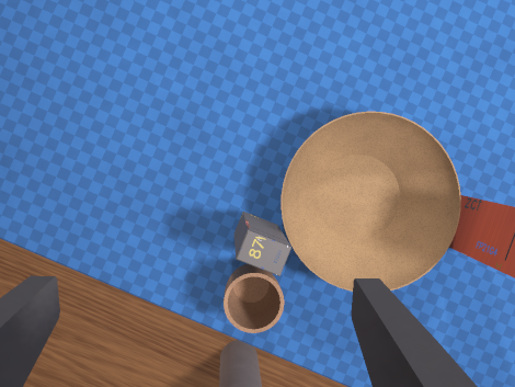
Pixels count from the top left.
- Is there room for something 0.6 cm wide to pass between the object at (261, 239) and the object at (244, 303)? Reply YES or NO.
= YES.
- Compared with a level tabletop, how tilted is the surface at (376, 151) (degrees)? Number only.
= 39
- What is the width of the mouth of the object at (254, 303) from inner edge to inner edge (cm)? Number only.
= 4.2
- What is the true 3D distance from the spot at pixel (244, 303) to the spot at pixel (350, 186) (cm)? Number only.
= 14.1
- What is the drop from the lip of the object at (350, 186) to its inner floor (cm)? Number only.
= 4.0
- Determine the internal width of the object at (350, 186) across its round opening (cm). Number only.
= 14.8
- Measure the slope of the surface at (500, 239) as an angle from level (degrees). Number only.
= 90
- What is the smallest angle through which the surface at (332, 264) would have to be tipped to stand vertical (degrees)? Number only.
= 42
